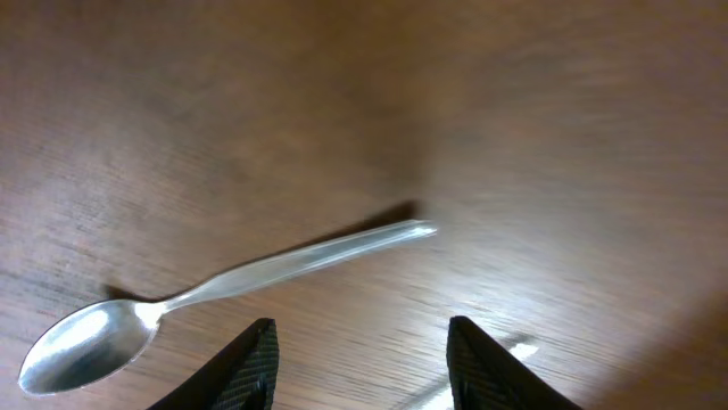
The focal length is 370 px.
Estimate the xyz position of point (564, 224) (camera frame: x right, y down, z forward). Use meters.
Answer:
(0.063, 0.006, 0.117)

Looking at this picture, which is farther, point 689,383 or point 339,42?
point 689,383

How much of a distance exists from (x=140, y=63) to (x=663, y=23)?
133 mm

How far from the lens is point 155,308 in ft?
0.443

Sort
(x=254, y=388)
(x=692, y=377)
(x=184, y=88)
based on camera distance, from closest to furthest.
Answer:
(x=254, y=388)
(x=184, y=88)
(x=692, y=377)

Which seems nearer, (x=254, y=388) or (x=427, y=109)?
(x=254, y=388)

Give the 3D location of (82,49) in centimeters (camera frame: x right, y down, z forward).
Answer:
(-7.3, -4.0, 9.4)

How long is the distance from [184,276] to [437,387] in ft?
0.361

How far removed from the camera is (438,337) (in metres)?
0.141

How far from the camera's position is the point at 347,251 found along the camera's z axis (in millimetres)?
122

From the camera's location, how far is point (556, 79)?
0.317 ft

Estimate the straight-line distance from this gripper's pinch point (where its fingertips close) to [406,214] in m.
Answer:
0.040

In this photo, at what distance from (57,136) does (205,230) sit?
0.048 meters

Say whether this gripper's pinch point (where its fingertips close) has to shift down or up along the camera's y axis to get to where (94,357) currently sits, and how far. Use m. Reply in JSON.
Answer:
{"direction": "down", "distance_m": 0.026}

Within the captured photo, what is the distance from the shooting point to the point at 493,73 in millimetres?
96

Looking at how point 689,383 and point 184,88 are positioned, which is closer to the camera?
point 184,88

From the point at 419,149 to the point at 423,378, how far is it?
99 mm

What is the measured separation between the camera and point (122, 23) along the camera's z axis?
3.60 inches

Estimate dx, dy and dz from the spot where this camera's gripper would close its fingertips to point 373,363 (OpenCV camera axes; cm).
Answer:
(0.4, 3.0, 5.3)

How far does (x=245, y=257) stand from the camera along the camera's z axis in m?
0.124

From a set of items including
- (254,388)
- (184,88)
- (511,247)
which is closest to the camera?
(254,388)

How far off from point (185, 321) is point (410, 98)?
0.115 m

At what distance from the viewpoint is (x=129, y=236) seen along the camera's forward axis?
4.76 inches

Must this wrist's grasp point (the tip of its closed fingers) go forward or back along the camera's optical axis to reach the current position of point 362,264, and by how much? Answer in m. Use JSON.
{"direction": "forward", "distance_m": 0.030}

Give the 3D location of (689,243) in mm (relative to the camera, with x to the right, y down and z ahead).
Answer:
(107, 12, 120)

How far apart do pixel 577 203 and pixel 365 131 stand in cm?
6.9

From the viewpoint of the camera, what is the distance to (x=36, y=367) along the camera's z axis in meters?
0.144
